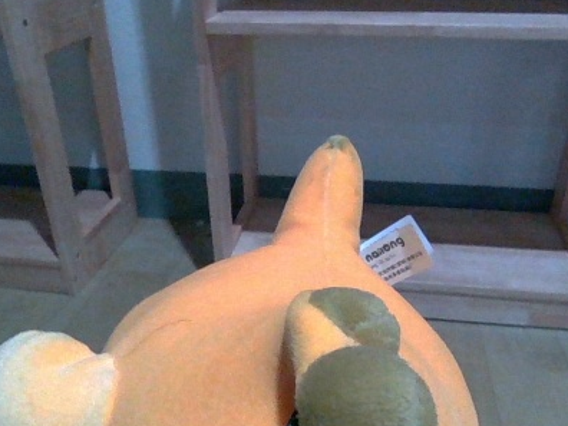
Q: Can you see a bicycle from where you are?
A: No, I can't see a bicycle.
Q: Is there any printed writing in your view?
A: Yes, there is printed writing in view.
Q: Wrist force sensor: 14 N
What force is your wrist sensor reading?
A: My wrist force sensor reads 14 N.
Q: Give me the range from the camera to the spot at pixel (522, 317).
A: The scene depth at the spot at pixel (522, 317) is 93.2 centimeters.
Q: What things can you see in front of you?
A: Orange plush toy, white tag, wooden shelves, wall, floor
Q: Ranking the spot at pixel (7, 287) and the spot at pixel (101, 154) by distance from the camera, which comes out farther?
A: In terms of distance to the camera, between the spot at pixel (7, 287) and the spot at pixel (101, 154) the larger belongs to the spot at pixel (101, 154).
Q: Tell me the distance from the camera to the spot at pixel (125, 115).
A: Measured from the camera, the spot at pixel (125, 115) is 126.3 centimeters away.
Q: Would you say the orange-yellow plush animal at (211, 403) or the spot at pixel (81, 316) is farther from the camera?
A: Measured from the camera, the farther of the orange-yellow plush animal at (211, 403) and the spot at pixel (81, 316) is the spot at pixel (81, 316).
